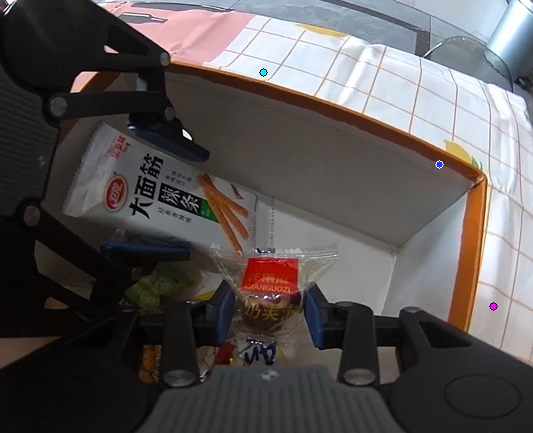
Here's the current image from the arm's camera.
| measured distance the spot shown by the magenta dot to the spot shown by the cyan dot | 0.309 metres |
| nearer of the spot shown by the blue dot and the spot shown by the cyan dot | the spot shown by the blue dot |
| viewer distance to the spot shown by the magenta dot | 0.198 metres |
